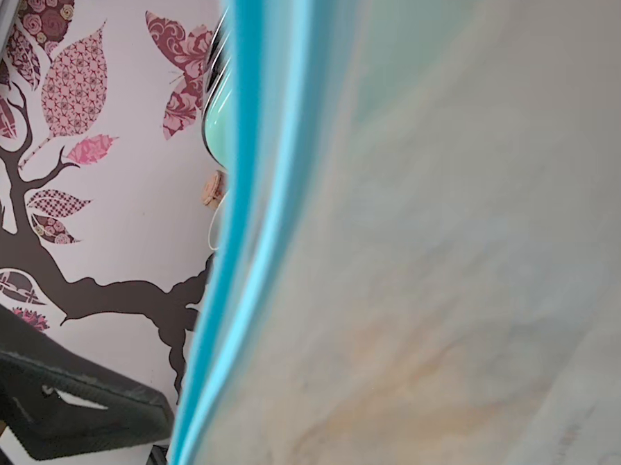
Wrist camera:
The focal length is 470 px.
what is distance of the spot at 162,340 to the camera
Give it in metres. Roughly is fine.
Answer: 0.73
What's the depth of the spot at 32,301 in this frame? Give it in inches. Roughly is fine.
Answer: 24
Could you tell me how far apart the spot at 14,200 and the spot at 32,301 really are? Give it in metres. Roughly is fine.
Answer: 0.14
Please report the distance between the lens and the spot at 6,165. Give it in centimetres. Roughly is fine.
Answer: 59
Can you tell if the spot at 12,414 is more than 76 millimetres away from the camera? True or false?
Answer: True
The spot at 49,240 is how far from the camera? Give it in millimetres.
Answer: 625
